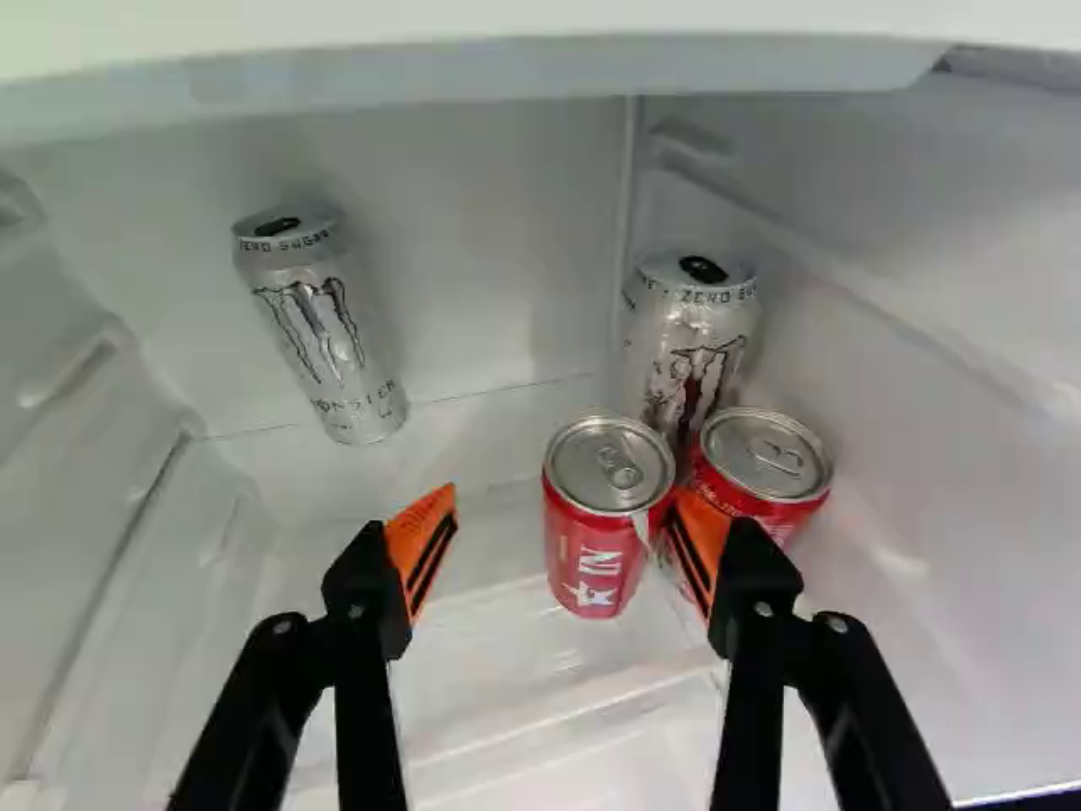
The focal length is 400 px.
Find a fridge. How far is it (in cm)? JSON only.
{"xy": [890, 178], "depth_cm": 13.7}
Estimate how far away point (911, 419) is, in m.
0.15
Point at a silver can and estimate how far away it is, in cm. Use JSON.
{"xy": [291, 254], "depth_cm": 21.3}
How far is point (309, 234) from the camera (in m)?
0.22
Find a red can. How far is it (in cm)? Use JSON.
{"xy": [760, 463], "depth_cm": 17.2}
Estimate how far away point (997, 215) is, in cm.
11.2
